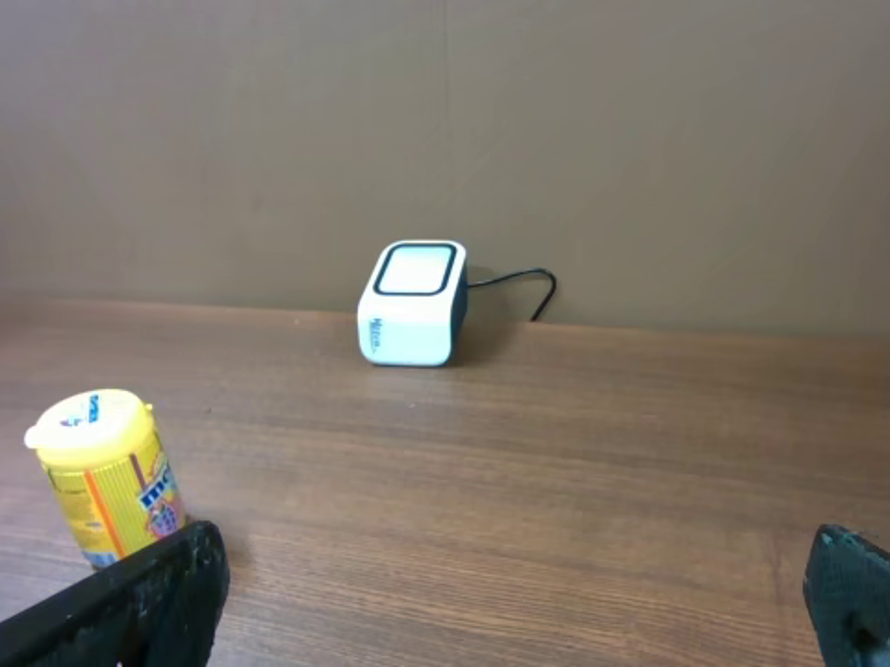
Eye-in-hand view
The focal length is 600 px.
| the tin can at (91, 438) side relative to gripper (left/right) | Left |
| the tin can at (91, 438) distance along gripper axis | 7.5 inches |
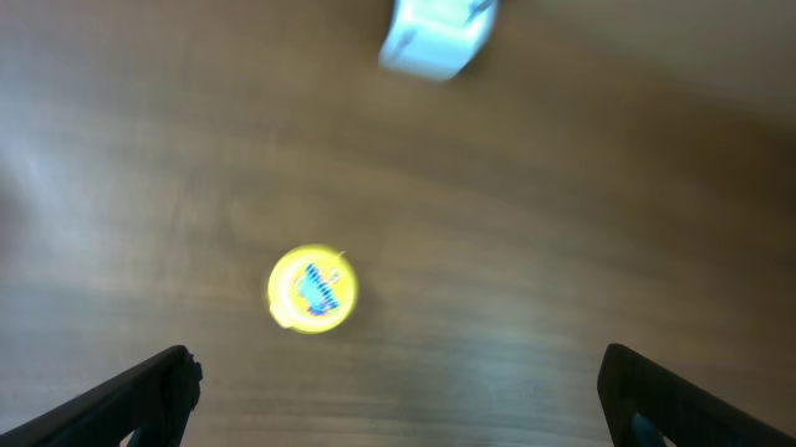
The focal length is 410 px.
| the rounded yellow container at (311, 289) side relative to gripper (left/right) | Left |
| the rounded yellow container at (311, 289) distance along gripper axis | 5.7 inches |
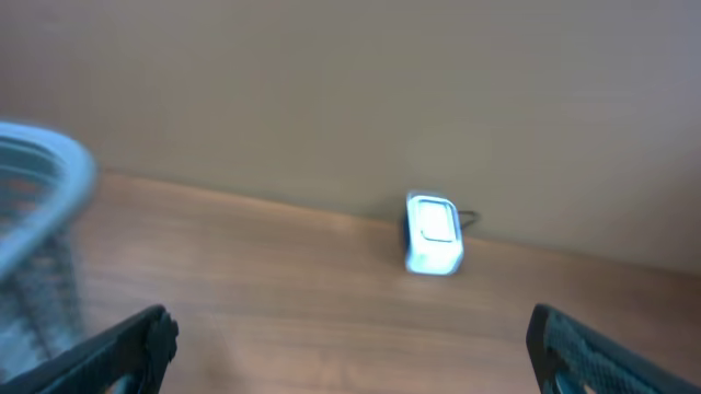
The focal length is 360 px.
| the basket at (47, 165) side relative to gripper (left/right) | Left |
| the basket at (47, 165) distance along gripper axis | 6.7 inches |
